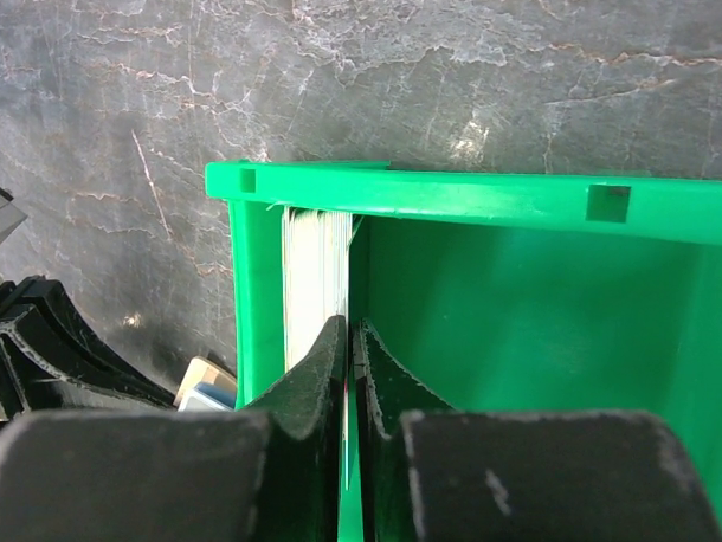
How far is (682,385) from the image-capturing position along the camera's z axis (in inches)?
6.26

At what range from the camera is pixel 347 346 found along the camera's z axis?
12.6 cm

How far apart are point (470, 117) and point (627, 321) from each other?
3.60 inches

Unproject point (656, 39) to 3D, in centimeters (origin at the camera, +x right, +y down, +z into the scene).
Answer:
(8.9, -6.9, 13.9)

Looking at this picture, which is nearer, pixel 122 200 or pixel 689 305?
pixel 689 305

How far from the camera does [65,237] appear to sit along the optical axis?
33.3 cm

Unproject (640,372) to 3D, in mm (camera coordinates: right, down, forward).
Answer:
(100, 36, 165)

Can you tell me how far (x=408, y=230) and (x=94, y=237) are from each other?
236 mm

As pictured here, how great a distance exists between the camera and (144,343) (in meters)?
0.310

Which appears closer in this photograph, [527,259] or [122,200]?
[527,259]

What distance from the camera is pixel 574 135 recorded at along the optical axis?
15.6 cm

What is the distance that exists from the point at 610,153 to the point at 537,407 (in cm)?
10.0

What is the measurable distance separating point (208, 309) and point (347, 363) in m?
0.170

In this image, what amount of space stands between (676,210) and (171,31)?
246 mm

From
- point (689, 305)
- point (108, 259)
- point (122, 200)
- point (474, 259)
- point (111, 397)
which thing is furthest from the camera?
point (108, 259)

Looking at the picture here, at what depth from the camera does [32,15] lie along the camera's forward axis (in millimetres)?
296

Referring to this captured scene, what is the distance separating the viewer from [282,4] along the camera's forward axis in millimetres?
201

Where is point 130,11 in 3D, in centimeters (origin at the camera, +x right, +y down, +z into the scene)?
(-12.6, -14.2, 24.9)

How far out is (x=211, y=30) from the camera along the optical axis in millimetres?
224

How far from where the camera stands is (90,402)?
0.844 feet

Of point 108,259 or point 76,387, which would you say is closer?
point 76,387

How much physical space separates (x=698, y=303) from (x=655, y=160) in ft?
0.161

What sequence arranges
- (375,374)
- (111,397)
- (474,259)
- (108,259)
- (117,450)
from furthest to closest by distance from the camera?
1. (108,259)
2. (111,397)
3. (474,259)
4. (375,374)
5. (117,450)
